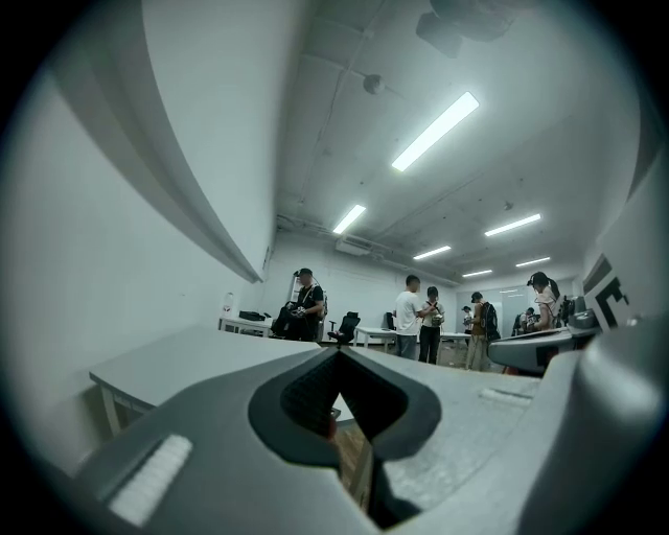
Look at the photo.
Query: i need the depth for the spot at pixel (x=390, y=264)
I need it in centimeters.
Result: About 520.2 cm
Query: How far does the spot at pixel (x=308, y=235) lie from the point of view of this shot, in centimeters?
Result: About 444.1 cm
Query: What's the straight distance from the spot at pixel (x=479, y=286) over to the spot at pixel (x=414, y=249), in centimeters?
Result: About 319.4 cm
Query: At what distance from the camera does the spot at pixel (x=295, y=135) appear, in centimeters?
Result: About 177.8 cm
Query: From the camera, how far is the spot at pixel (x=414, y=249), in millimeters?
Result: About 4949 mm
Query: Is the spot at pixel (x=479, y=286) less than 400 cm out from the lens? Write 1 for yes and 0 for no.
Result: 0
